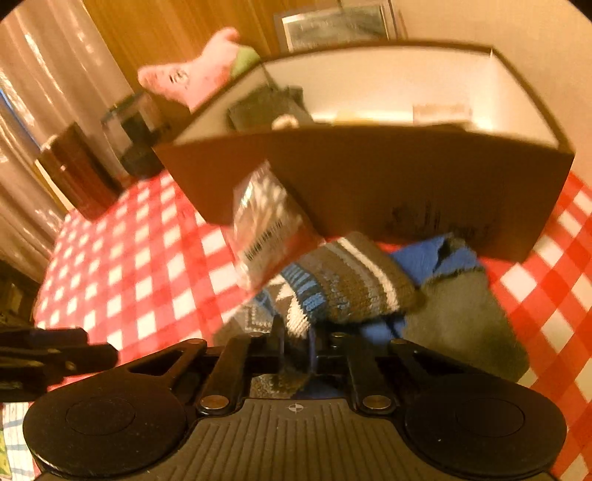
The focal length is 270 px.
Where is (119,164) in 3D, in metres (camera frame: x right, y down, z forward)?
(-0.378, -0.196, 0.482)

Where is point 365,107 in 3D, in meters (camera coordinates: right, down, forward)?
(0.102, -0.220, 0.359)

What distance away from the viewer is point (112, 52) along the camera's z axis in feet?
1.13

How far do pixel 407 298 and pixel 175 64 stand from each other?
56.2 cm

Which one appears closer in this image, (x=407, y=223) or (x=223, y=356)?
(x=223, y=356)

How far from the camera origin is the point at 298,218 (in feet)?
0.74

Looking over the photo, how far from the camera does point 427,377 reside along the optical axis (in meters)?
0.06

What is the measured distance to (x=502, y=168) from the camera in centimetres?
12.3

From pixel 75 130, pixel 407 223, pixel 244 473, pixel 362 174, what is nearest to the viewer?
pixel 244 473

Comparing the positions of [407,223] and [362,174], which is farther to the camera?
[407,223]

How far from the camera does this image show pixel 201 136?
28.1 cm

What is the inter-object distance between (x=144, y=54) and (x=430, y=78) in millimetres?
519

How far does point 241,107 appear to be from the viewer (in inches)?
12.30

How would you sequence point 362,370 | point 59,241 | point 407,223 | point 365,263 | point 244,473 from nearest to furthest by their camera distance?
point 244,473 → point 362,370 → point 365,263 → point 407,223 → point 59,241

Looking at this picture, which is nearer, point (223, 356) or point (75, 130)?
point (223, 356)

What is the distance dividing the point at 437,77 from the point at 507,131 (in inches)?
4.76

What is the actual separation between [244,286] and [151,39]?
0.53 meters

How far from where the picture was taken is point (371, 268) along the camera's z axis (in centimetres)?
13.8

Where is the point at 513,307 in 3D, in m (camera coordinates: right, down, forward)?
(0.167, 0.039, 0.162)

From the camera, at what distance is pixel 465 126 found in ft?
0.94

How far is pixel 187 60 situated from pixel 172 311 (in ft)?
1.62

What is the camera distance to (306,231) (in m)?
0.24

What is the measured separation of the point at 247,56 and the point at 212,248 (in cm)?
36.3
